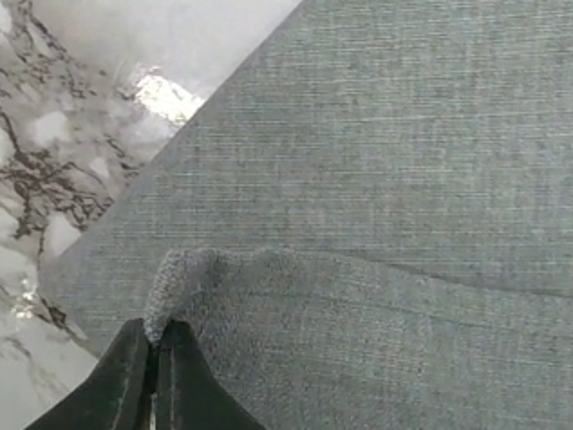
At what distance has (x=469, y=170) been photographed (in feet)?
0.659

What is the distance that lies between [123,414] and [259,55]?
0.138 meters

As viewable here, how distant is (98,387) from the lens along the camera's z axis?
0.102m

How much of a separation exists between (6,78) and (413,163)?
0.139m

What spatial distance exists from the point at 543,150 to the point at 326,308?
0.071m

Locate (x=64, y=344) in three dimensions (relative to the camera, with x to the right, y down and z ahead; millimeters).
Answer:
(-74, 43, 228)

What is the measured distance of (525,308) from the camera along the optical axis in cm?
19.7

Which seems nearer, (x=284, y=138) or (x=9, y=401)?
(x=284, y=138)

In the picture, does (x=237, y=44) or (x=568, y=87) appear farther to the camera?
(x=237, y=44)

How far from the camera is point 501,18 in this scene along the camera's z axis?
198 mm

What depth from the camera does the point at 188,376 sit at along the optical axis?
0.107 m

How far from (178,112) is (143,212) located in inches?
1.37

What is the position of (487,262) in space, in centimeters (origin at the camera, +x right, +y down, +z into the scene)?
(5.3, 1.3, 20.0)

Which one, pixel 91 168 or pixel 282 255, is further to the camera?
pixel 91 168

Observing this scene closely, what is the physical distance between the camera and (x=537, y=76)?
0.649ft

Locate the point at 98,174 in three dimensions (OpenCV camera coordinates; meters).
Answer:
(-0.062, -0.013, 0.228)

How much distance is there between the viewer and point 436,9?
0.199 m

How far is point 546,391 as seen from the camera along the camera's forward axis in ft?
0.635

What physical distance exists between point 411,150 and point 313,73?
0.035 meters

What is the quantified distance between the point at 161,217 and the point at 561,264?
110mm

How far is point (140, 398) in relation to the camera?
9.9cm
